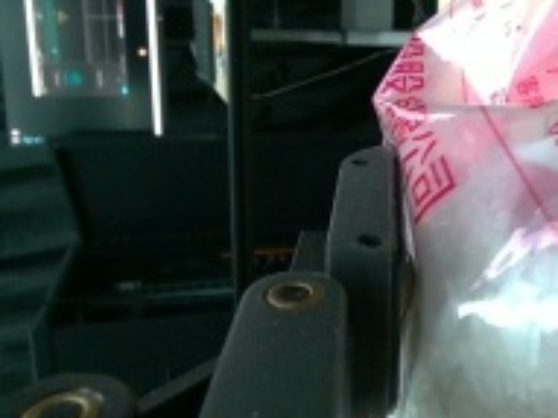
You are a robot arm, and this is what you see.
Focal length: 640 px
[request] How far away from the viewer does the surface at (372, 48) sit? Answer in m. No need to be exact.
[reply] 1.7 m.
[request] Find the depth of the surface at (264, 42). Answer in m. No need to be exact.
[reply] Depth: 1.6 m.
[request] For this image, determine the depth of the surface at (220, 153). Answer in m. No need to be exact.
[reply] Depth: 1.7 m.
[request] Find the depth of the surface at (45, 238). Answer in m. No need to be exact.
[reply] Looks like 2.1 m.
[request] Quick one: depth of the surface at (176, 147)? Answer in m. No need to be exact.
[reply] The camera is 1.7 m from the surface at (176, 147).
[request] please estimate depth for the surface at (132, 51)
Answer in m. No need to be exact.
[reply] Around 1.6 m.
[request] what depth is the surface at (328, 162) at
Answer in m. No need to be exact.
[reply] About 1.7 m from the camera.
